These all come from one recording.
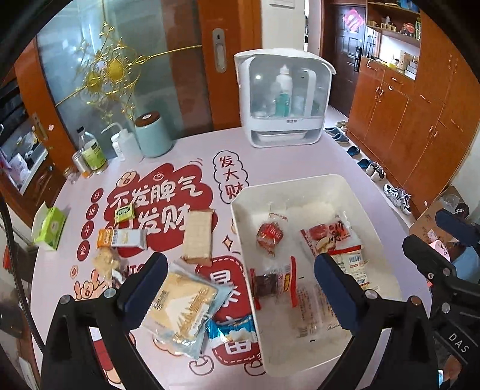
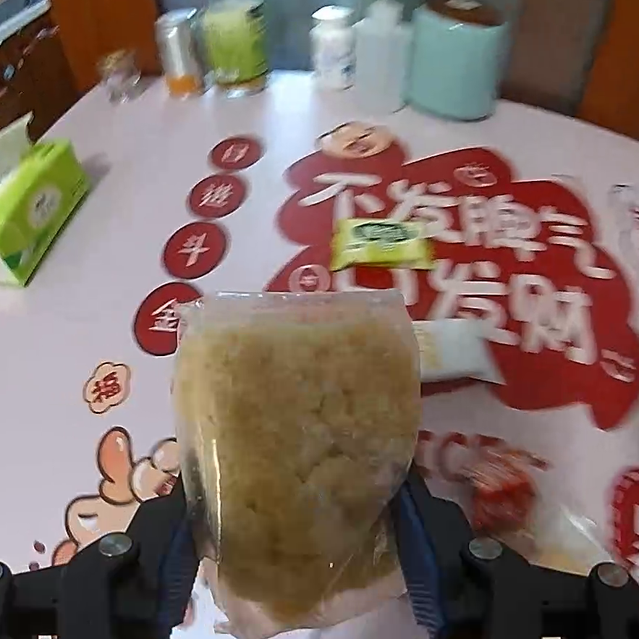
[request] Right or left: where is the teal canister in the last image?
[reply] Right
